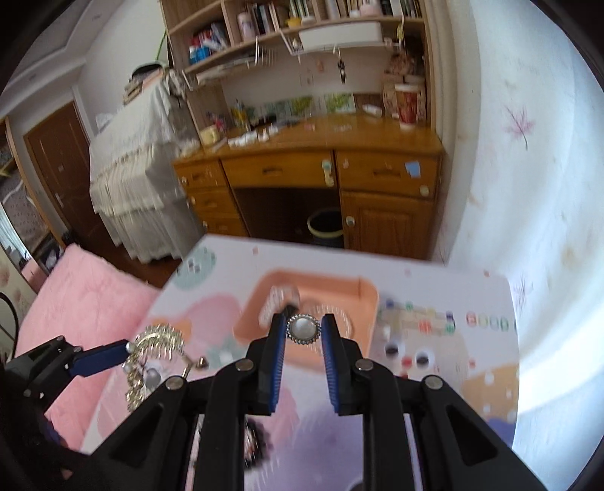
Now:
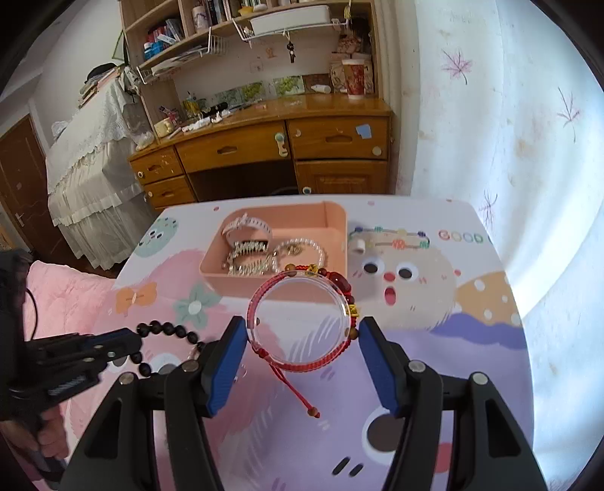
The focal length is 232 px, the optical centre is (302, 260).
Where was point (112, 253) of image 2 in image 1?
[151, 248]
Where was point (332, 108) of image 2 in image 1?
[382, 140]
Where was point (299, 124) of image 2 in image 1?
[347, 154]
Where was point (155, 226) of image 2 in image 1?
[194, 255]
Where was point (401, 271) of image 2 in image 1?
[419, 358]
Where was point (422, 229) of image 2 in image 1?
[450, 310]
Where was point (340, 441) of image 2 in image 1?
out of view
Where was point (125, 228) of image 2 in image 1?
[165, 228]
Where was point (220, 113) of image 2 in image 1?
[267, 129]
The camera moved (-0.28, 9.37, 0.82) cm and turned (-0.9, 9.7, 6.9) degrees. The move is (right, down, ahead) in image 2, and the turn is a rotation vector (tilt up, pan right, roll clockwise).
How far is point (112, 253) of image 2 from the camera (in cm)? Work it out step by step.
In image 1: (151, 248)
Lens distortion: too large to triangulate
Depth ≈ 127.1 cm
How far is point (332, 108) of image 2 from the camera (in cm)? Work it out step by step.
In image 1: (382, 140)
Lens distortion: too large to triangulate
Depth ≈ 63.3 cm
